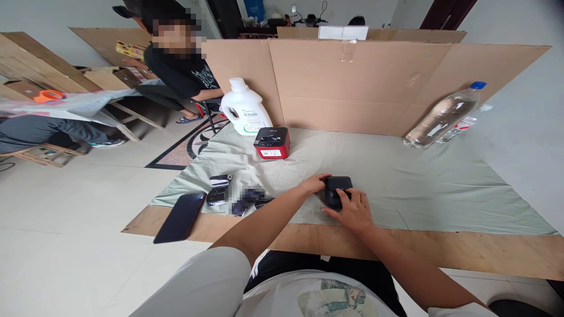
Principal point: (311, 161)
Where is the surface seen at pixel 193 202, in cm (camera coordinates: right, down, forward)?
(-37.8, 17.6, 44.1)

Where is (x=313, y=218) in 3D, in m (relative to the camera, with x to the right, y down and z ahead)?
(0.007, 0.228, 0.411)

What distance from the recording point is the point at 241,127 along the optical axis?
0.640m

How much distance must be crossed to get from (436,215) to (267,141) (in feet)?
2.144

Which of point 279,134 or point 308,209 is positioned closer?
point 308,209

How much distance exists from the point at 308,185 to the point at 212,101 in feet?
4.105

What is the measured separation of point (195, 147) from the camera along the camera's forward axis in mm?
1360

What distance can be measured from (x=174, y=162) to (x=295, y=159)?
139.0 centimetres

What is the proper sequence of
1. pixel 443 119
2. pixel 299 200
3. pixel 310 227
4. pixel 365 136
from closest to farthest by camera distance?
1. pixel 299 200
2. pixel 310 227
3. pixel 443 119
4. pixel 365 136

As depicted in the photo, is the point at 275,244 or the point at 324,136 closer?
the point at 275,244

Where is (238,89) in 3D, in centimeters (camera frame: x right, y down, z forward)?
(-26.6, -34.1, 50.0)

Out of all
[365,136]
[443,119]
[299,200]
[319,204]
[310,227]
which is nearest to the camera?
[299,200]

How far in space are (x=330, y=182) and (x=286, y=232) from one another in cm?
22.0

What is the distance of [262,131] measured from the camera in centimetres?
56.0

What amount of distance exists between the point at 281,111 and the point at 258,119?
135 millimetres

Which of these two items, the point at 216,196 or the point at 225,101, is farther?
the point at 225,101

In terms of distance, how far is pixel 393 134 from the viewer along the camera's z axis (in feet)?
2.279

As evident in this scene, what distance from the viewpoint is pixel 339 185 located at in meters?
0.430

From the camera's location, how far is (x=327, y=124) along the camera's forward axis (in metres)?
0.717

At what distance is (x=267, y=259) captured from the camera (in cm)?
38.8

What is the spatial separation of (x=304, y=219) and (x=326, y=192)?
0.119 meters

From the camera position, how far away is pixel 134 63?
111.0cm

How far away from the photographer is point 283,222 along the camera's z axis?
1.008ft
